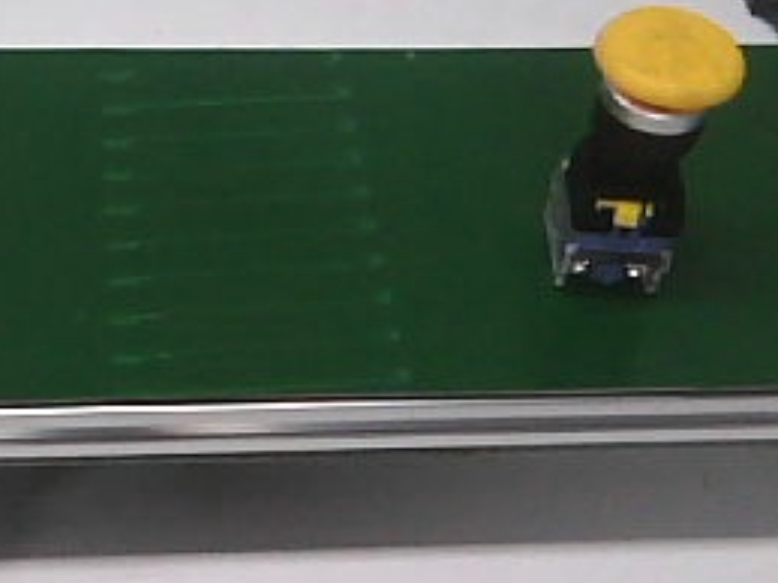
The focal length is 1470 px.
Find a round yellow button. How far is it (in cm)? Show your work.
Pixel: (665, 55)
Endpoints: (599, 60), (743, 60)
Span in the image = 743 - 599 = 144 px
Physical span ≈ 3.6 cm
Distance = focal length · physical span / span in the image = 1470 · 3.6 / 144 = 36.8 cm
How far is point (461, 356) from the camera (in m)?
0.403
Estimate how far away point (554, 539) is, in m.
0.451
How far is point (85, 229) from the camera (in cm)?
42.7
